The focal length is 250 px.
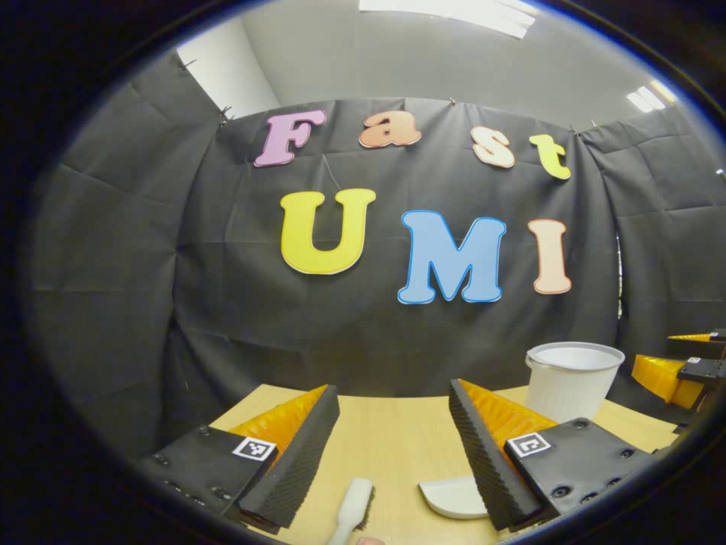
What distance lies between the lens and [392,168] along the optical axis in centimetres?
70.5

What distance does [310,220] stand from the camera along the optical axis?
721 millimetres

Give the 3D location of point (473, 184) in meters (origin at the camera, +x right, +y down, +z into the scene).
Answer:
(0.344, -0.323, 0.665)

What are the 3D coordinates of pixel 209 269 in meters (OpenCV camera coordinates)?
(-0.561, -0.014, 0.756)

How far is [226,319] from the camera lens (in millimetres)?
732

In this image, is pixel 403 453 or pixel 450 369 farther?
pixel 450 369

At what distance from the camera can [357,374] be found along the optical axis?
66.7cm

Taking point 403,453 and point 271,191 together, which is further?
point 271,191

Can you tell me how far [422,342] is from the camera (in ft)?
2.142

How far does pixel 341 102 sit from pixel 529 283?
1.040 m

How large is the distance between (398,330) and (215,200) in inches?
34.04

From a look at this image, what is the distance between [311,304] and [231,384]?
1.609 feet

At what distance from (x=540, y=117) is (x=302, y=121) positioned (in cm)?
110.0

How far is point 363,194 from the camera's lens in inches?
27.93

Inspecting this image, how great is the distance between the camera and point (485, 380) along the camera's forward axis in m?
0.616

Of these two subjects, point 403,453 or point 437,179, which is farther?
point 437,179

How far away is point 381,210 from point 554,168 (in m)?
0.713

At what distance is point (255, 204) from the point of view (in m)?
0.766

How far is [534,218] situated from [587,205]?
0.283m

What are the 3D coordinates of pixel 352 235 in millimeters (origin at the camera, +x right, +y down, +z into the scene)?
(-33, -121, 697)

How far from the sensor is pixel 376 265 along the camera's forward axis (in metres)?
0.687
